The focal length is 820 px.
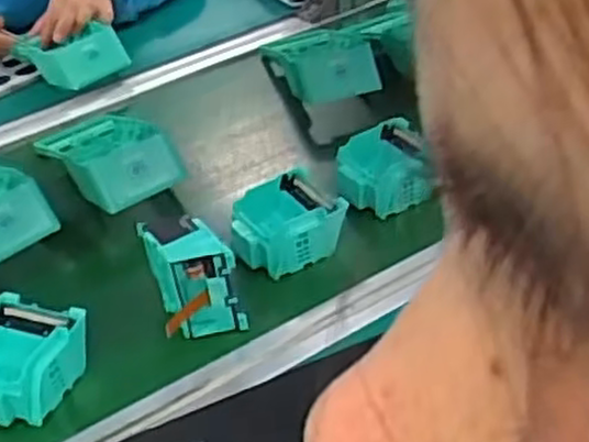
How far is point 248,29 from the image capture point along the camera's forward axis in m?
0.97

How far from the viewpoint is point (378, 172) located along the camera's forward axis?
26.13 inches

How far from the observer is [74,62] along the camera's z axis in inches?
34.81

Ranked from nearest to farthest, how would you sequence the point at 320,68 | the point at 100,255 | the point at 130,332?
the point at 130,332 < the point at 100,255 < the point at 320,68

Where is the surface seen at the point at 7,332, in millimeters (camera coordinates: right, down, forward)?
(-201, 78, 575)

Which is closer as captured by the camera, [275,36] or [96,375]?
[96,375]

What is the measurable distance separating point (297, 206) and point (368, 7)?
1.372ft

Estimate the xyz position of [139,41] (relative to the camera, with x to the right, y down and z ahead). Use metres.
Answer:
(-0.185, -0.213, 0.977)

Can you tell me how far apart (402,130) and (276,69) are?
24.5 cm

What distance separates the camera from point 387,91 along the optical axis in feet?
2.63

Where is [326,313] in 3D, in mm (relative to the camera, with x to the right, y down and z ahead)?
(23, 66, 585)

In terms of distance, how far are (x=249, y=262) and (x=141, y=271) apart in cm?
9.6

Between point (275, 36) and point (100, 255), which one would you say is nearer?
point (100, 255)

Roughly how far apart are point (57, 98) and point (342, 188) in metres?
0.38

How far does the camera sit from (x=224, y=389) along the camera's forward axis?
1.753ft

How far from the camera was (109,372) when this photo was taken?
0.58 m

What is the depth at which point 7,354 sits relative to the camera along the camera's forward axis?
57.1 centimetres

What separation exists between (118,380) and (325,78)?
0.36 meters

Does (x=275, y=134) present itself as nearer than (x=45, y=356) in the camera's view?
No

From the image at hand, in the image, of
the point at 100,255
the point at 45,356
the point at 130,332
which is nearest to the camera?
the point at 45,356

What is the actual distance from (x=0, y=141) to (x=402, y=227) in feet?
1.45

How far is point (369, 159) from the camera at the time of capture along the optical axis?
701 millimetres

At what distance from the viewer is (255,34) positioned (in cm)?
96.4
